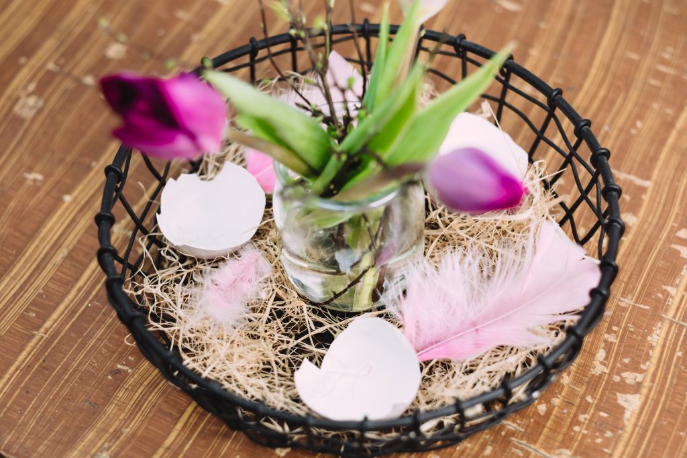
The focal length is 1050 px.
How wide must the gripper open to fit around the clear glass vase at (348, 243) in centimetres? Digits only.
6.5
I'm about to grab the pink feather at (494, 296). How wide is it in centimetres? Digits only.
4.8
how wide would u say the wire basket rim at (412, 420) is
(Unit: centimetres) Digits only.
23.3
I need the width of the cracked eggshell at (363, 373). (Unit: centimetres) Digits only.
4.5
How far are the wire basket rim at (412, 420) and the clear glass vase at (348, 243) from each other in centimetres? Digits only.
8.6
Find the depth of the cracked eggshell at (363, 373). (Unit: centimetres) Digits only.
49.2
